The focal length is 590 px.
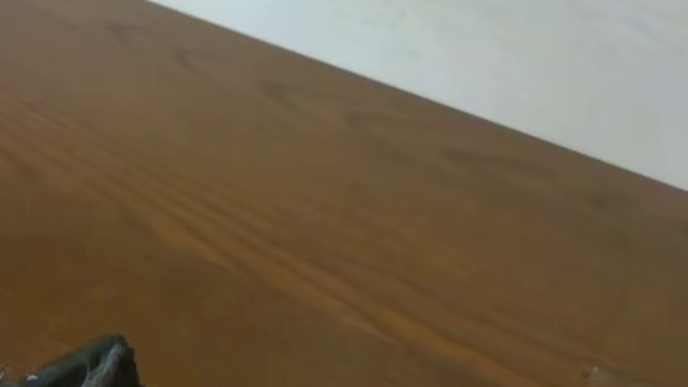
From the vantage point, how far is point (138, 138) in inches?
18.88

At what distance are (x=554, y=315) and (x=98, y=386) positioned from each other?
32.9 cm

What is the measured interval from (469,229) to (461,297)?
0.07 m

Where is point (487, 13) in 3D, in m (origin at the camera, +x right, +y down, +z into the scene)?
(0.146, -0.182, 0.580)

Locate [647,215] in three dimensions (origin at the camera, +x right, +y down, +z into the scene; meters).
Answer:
(0.267, 0.020, 0.489)

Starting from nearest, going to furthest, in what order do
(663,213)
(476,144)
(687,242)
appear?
1. (687,242)
2. (663,213)
3. (476,144)

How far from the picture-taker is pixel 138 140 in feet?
1.57

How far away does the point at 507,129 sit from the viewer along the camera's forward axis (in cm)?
59.7

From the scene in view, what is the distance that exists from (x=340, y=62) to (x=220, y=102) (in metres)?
0.18

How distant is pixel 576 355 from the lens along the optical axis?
13.44 inches

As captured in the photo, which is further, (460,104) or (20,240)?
(460,104)

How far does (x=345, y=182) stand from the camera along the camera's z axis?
18.47 inches

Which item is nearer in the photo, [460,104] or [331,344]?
[331,344]

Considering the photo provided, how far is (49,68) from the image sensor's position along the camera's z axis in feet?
1.84

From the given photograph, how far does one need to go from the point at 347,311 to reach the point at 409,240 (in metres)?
0.09

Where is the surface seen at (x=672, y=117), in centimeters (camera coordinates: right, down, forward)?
(32.2, -7.5, 53.8)

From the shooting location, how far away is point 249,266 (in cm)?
37.4

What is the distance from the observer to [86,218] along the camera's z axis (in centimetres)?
39.2

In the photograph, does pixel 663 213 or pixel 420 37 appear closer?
pixel 663 213

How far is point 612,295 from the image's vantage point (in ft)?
1.28

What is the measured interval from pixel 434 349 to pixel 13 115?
0.37 meters

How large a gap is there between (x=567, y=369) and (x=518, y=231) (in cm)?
13.4

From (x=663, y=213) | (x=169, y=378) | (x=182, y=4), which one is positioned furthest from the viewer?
(x=182, y=4)
